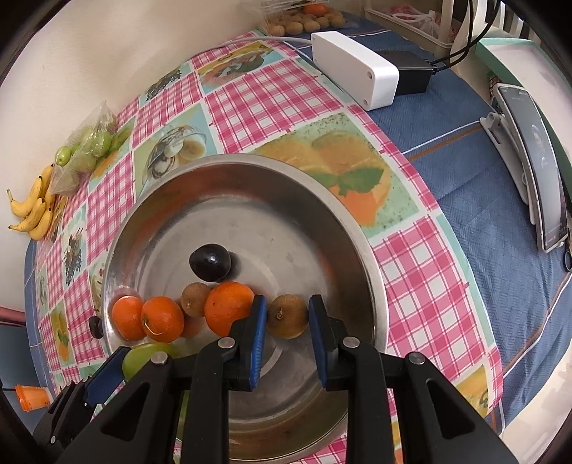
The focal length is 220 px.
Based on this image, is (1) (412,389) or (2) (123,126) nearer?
(1) (412,389)

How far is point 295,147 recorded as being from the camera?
6.83 inches

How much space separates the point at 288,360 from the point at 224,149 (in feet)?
0.629

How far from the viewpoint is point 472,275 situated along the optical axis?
0.118 m

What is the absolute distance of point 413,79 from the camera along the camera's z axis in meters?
0.142

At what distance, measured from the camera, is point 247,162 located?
0.463 feet

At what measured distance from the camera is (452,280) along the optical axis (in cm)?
12.2

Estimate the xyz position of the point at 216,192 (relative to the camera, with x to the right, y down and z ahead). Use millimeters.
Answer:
(-56, -43, 168)

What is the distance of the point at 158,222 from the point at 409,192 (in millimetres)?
212

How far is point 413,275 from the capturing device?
13.1 centimetres

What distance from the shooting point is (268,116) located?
190 mm

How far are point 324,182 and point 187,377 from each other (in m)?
0.152

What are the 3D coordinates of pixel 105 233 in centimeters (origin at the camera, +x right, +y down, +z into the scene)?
(-23.2, -1.6, 21.4)

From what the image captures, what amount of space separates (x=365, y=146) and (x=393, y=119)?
0.048m

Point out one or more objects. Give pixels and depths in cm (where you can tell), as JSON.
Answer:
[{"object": "bowl", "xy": [272, 168], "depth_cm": 13.5}, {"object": "phone", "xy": [540, 168]}, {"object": "brown round fruit", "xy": [288, 321], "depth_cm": 12.2}, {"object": "orange", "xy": [229, 309], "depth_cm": 12.2}]

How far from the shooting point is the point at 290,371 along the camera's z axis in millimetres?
135

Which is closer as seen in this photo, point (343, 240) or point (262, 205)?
point (343, 240)

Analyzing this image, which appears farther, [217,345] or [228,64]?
[228,64]
